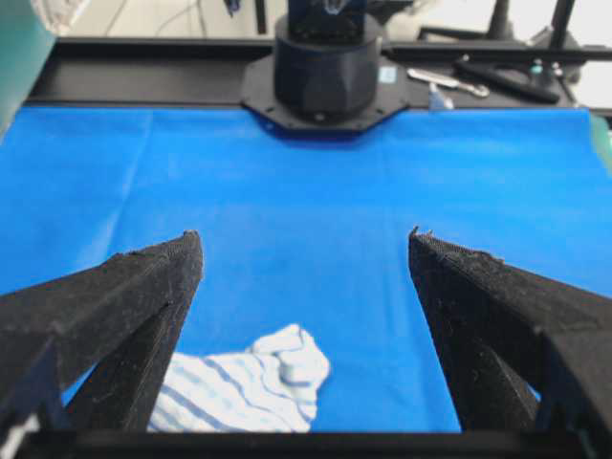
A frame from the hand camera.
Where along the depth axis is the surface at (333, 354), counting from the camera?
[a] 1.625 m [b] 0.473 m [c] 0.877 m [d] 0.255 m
b

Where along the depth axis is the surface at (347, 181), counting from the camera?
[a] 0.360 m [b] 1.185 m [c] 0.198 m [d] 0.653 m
d

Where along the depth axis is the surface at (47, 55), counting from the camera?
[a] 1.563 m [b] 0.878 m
b

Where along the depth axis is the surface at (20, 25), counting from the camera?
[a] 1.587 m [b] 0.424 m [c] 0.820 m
c

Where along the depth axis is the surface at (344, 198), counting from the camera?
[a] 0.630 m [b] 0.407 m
a

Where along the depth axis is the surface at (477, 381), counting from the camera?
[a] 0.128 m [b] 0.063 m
a

